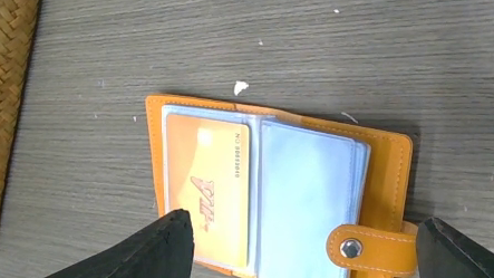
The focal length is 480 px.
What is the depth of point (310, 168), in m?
0.24
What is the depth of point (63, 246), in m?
0.37
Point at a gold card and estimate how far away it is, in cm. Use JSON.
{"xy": [207, 143], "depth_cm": 26.8}
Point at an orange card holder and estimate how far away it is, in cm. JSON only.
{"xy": [371, 246], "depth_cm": 21.3}
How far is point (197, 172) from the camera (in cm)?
27.6
